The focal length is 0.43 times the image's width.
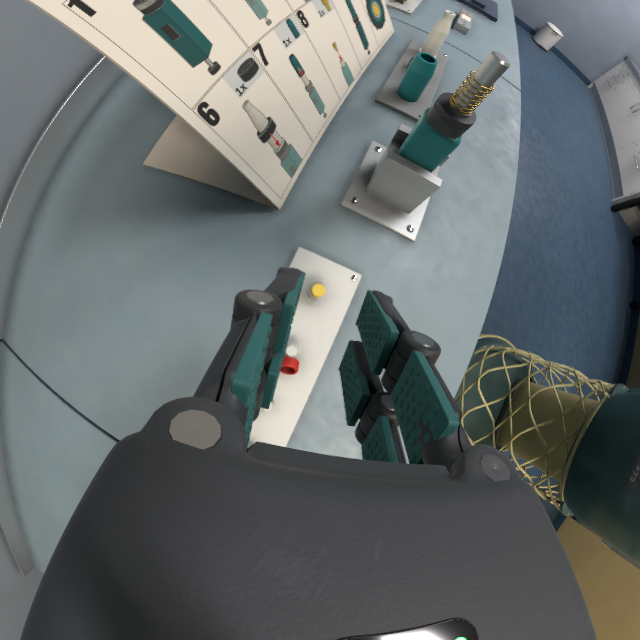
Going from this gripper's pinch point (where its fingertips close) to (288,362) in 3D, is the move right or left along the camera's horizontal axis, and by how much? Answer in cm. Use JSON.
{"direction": "left", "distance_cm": 3.0}

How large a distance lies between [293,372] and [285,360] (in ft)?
0.054

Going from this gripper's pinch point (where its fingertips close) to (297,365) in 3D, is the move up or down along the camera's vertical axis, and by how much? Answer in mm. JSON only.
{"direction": "down", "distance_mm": 32}

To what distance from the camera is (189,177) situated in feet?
0.836

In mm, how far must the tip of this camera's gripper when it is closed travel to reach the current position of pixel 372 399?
38

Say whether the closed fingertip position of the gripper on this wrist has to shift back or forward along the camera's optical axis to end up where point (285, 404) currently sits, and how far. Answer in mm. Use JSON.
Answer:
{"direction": "forward", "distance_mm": 136}

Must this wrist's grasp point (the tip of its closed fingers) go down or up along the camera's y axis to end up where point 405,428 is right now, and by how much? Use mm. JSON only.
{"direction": "down", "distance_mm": 23}

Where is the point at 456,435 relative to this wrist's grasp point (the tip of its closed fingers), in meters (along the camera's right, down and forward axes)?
(0.032, 0.019, -0.071)

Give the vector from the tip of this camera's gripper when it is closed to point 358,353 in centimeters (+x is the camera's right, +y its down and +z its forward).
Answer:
(1.8, 0.7, 0.7)

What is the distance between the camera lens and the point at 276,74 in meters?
0.174

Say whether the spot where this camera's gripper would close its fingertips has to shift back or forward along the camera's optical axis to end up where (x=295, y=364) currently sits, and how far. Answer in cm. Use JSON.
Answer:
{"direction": "forward", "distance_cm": 11.9}

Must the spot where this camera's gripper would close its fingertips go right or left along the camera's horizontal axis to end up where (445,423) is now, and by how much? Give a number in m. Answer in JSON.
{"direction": "right", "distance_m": 0.028}

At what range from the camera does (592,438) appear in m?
0.344

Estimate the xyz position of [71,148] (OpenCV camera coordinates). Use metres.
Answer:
(-0.381, -0.263, 0.235)

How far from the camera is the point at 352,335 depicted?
0.277 meters

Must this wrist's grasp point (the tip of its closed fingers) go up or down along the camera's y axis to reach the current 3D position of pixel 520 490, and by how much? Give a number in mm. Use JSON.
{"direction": "down", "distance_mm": 22}

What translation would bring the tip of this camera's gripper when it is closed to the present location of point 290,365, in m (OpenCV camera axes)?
(-0.028, 0.031, 0.116)

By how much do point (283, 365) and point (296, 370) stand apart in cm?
1.3

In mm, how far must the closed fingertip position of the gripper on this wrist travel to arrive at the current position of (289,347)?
123

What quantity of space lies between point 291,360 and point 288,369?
0.016 meters
